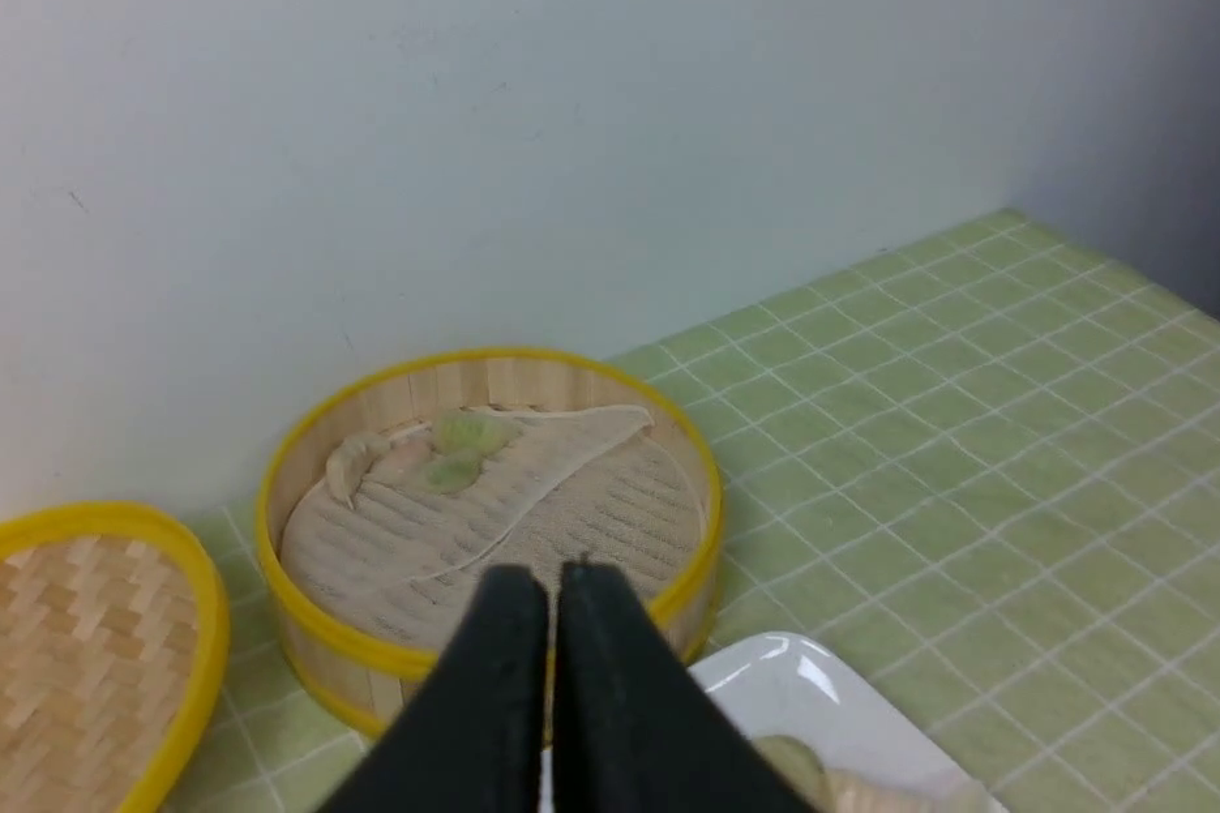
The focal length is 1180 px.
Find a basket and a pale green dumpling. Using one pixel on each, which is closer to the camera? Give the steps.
Basket: at (15, 687), depth ≈ 60.8 cm
Pale green dumpling: at (478, 432), depth ≈ 74.2 cm
Comparison: 60.8 < 74.2
Closer: basket
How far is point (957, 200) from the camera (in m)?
0.98
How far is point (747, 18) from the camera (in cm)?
75.6
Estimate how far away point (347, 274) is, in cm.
70.5
